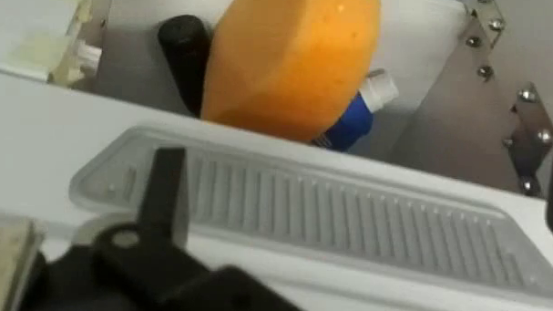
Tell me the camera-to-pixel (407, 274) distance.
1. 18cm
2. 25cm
2
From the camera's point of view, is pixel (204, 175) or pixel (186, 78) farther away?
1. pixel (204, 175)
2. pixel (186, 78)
2
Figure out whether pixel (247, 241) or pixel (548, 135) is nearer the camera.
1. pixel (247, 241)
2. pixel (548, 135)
1
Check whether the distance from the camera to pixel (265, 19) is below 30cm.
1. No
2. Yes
1
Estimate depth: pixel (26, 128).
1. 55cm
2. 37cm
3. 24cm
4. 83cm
3
